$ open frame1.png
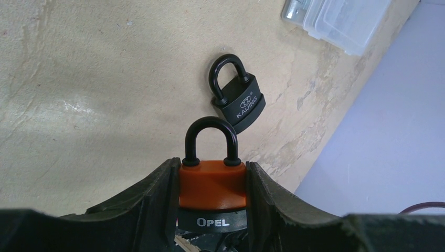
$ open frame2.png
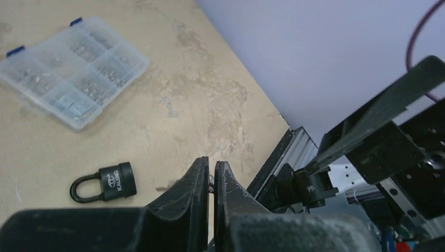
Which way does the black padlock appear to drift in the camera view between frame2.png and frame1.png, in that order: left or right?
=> right
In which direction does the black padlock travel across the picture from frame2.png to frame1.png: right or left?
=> right
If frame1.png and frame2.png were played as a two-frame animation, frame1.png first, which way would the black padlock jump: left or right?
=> left
